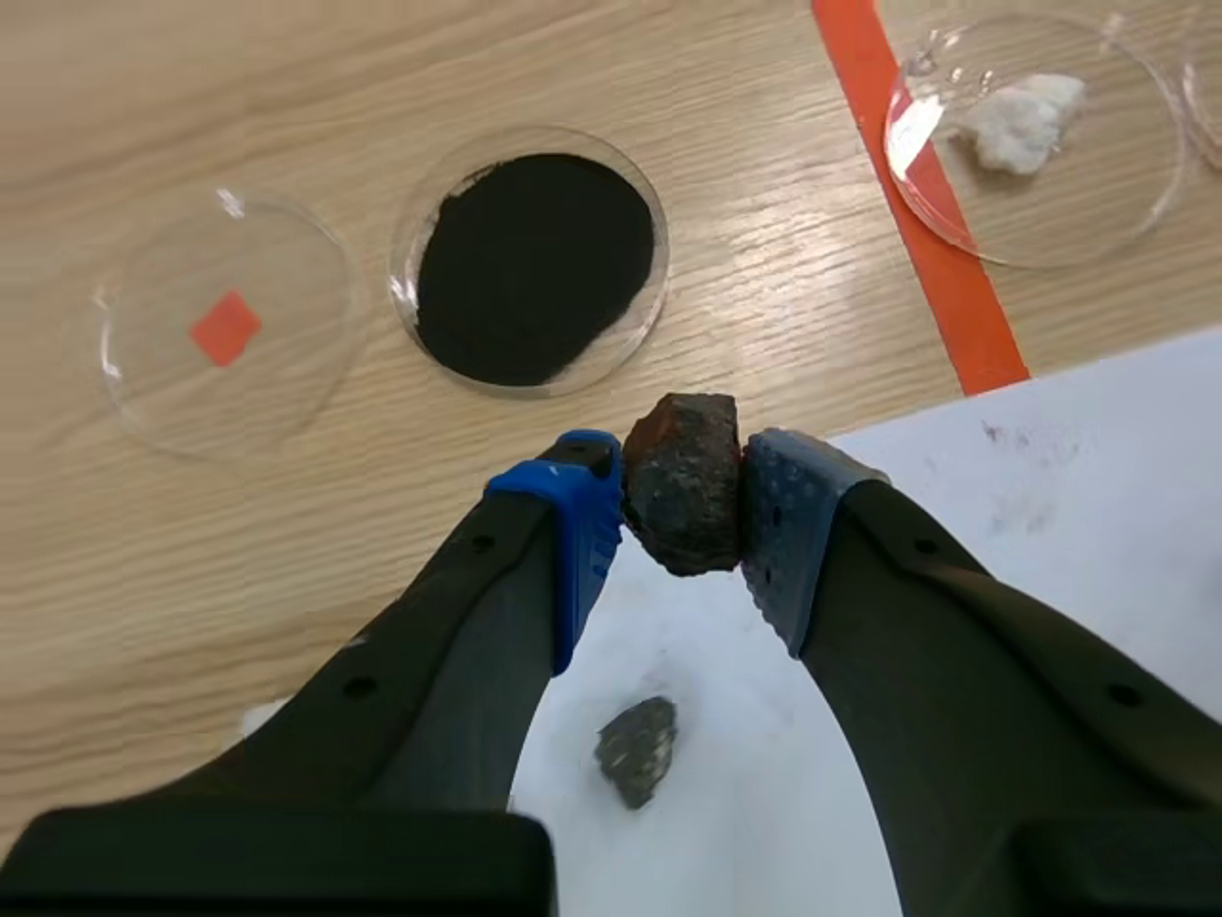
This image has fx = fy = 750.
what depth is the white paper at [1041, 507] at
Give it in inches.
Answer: About 8.4 in.
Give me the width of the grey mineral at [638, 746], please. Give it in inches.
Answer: About 0.9 in.
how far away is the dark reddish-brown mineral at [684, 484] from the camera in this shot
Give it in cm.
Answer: About 13.3 cm.
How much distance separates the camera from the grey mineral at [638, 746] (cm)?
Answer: About 19.2 cm.
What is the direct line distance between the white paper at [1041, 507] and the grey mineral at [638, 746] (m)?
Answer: About 0.132 m.
